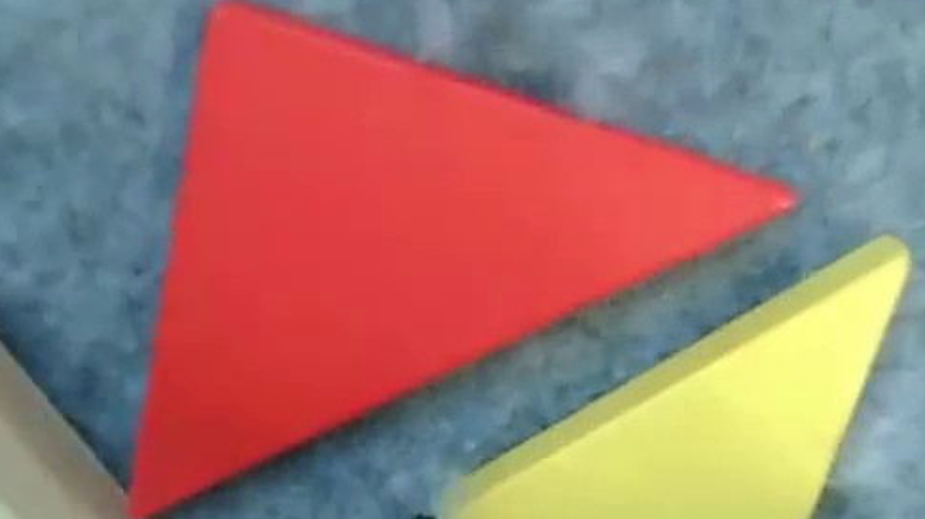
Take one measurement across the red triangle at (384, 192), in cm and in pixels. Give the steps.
Actual span ~ 4.2 cm
Endpoints: (302, 19), (466, 363)
Span in pixels = sqrt((466 - 302)**2 + (363 - 19)**2) = 381 px
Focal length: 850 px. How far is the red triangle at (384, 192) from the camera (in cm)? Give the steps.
Depth = focal length * actual span / span in pixels = 850 * 4.2 / 381 = 9.4 cm
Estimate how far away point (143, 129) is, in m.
0.103
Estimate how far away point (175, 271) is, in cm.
10.2
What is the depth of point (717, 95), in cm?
10.1
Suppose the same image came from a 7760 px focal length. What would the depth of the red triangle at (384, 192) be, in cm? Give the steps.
Depth = focal length * actual span / span in pixels = 7760 * 4.2 / 381 = 85.5 cm
